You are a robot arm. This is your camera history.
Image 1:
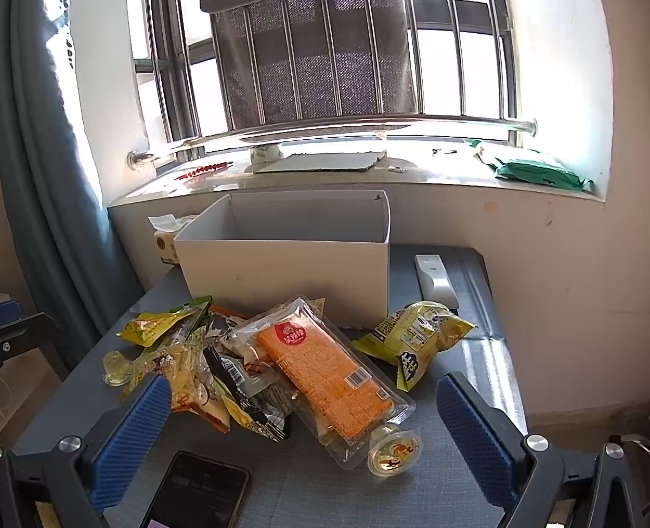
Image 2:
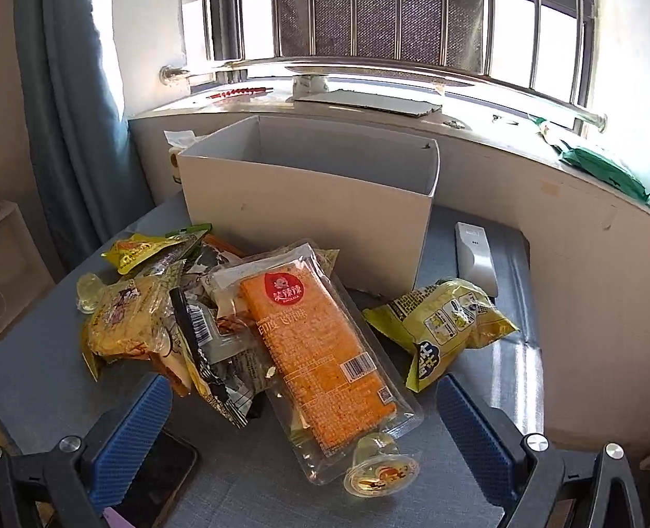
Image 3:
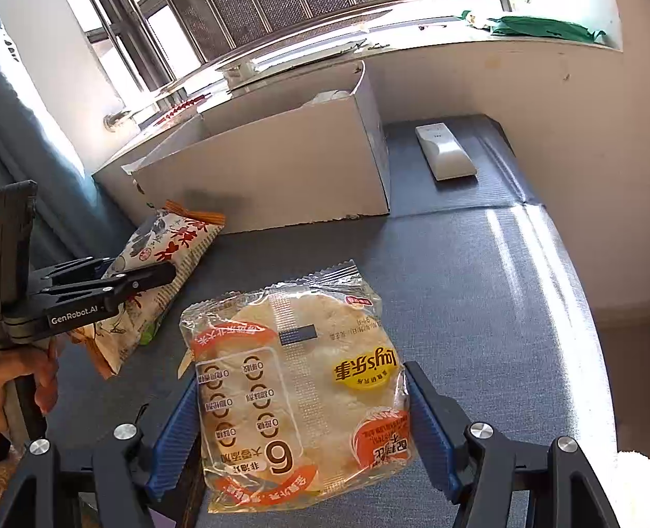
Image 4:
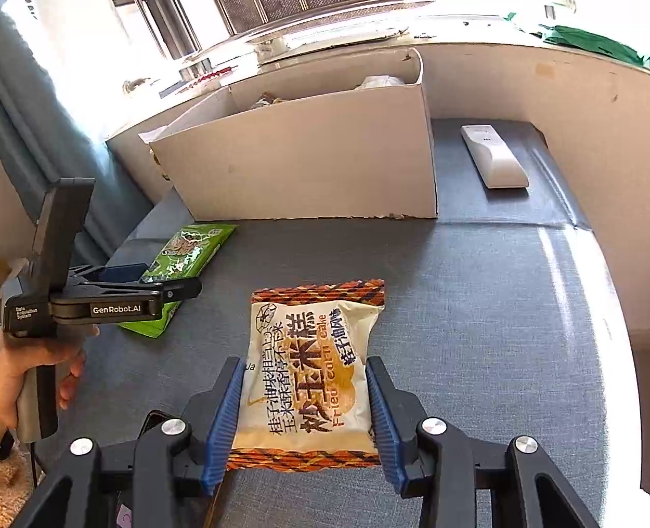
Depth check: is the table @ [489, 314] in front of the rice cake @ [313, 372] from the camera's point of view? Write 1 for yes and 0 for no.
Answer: 0
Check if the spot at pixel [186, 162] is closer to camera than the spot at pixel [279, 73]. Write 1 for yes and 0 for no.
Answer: 1
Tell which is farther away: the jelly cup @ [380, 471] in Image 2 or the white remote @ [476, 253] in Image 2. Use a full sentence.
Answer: When the jelly cup @ [380, 471] in Image 2 and the white remote @ [476, 253] in Image 2 are compared by camera distance, the farther is the white remote.
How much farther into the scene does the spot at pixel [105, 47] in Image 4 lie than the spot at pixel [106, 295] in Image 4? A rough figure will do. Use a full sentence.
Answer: From the viewpoint, the spot at pixel [105, 47] in Image 4 is farther than the spot at pixel [106, 295] in Image 4 by approximately 41 centimeters.
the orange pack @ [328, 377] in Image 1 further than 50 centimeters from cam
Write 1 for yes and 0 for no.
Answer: 0
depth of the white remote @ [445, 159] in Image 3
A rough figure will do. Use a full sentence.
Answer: Relative to the camera, the white remote @ [445, 159] in Image 3 sits at a depth of 30 centimeters.
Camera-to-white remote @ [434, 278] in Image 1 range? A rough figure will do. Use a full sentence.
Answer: As far as I can tell, the white remote @ [434, 278] in Image 1 is 43 centimeters from the camera.
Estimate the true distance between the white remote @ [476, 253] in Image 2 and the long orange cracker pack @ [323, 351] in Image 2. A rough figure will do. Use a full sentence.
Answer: The distance separating the white remote @ [476, 253] in Image 2 and the long orange cracker pack @ [323, 351] in Image 2 is roughly 25 centimeters.
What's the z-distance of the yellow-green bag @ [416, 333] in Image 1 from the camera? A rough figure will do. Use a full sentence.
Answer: Along the camera's viewing axis, the yellow-green bag @ [416, 333] in Image 1 is 30 centimeters out.
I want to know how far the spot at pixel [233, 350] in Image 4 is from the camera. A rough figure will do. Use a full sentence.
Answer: The distance from the camera to the spot at pixel [233, 350] in Image 4 is 22 centimeters.
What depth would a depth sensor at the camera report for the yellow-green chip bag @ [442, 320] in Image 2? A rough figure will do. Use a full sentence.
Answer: The depth of the yellow-green chip bag @ [442, 320] in Image 2 is 23 centimeters.
